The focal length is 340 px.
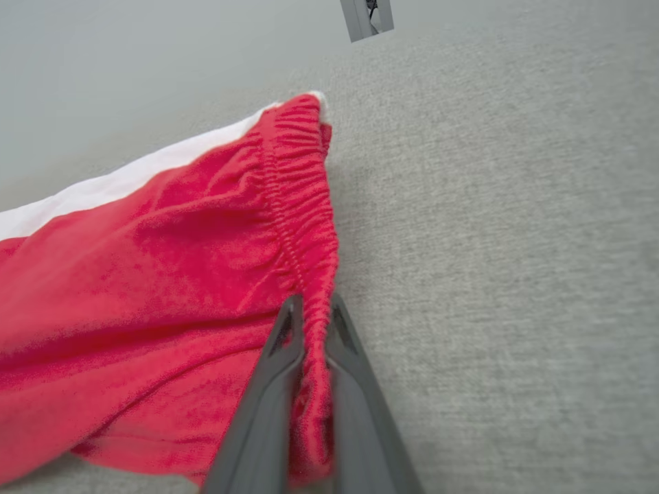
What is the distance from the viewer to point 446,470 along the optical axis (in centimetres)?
7.0

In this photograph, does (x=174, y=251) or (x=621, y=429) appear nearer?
(x=621, y=429)

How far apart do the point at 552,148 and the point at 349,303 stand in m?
0.09

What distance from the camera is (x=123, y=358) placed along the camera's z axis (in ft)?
0.35

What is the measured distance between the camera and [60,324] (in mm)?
107

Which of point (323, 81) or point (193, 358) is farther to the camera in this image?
point (323, 81)

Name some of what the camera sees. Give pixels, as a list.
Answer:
- gathered red band (308,227)

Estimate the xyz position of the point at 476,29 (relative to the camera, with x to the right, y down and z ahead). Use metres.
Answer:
(0.084, -0.126, 0.208)

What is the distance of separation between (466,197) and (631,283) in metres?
0.05

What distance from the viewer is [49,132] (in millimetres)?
668

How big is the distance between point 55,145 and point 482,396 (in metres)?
0.91

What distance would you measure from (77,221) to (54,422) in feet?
0.32

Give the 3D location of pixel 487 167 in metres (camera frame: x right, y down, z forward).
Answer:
(0.054, -0.027, 0.122)

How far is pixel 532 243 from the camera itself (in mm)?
97

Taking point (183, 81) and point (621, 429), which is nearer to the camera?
point (621, 429)

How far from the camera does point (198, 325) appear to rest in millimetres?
108

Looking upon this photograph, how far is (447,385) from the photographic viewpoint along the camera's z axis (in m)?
0.08

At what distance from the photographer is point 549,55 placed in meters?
0.16
